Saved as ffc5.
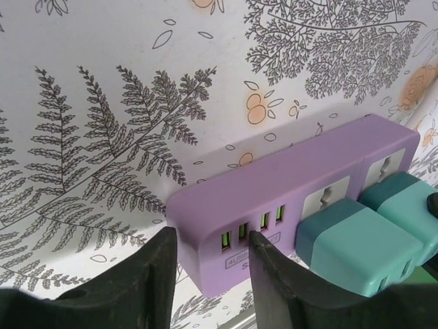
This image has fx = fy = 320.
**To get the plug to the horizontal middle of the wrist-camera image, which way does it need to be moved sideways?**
left

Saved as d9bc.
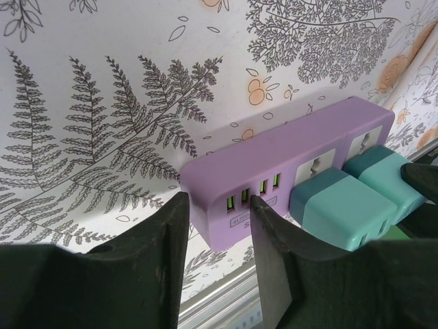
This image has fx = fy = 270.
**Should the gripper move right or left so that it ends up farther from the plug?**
left

